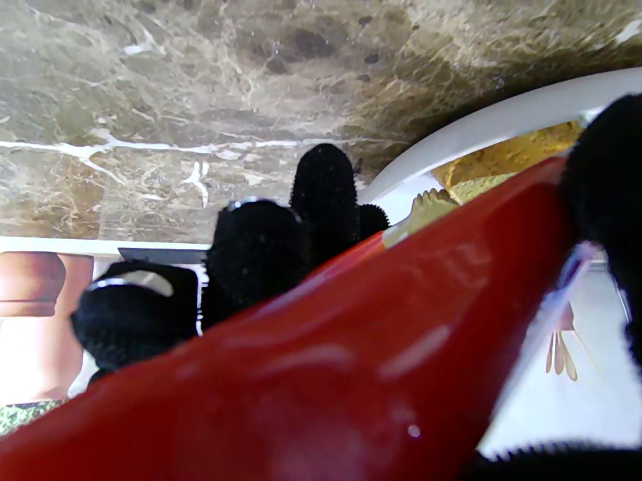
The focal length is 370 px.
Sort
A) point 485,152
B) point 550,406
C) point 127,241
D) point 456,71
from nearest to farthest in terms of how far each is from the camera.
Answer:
point 456,71, point 485,152, point 127,241, point 550,406

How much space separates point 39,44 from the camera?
0.471 feet

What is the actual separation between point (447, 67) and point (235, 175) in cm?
15.0

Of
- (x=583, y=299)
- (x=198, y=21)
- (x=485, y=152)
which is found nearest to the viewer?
(x=198, y=21)

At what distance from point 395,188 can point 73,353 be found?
403 millimetres

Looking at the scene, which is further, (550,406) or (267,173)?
(550,406)

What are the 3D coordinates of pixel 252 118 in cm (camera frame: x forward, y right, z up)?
(19.8, -3.7, 6.6)

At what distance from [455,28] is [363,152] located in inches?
3.84

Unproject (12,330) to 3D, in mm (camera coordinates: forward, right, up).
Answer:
(389, -334, -97)

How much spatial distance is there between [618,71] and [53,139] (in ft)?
0.953

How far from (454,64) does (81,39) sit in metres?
0.158

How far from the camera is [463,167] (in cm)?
21.4

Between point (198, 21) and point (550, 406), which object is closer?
point (198, 21)

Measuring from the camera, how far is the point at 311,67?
6.49 inches

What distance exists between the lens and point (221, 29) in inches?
5.63

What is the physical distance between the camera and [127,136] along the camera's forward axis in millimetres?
206

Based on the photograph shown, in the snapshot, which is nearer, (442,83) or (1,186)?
(442,83)

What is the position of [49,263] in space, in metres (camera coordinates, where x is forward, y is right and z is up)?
(0.408, -0.306, -0.025)

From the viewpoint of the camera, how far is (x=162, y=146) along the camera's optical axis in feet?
0.717

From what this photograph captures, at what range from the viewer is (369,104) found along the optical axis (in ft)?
0.631

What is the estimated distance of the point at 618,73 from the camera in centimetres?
16.6

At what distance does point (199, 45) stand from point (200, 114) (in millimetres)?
46

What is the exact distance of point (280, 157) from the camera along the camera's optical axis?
239mm
